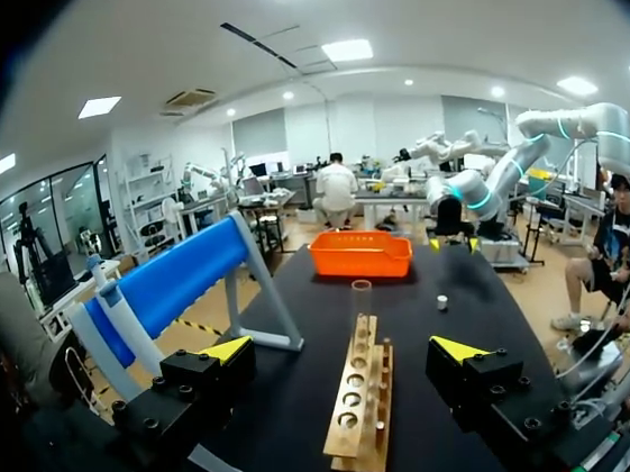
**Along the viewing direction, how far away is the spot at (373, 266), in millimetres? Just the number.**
645

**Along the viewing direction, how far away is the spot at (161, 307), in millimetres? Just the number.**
208

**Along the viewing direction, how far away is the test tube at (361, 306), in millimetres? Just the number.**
440

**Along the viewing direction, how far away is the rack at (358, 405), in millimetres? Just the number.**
217

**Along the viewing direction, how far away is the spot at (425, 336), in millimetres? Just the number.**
404

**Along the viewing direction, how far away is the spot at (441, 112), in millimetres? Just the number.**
4263

